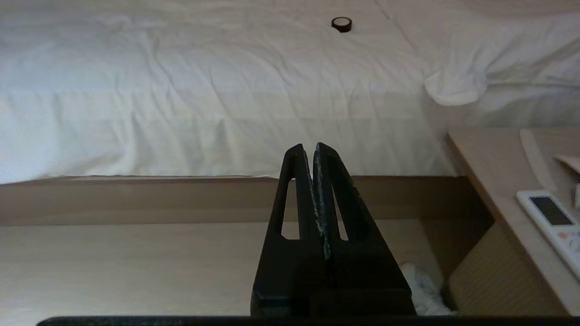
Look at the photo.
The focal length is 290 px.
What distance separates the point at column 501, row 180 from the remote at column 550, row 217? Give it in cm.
8.2
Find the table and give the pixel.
column 491, row 168
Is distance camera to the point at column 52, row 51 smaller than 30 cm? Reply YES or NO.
NO
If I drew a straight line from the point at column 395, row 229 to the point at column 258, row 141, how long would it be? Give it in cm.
58.9
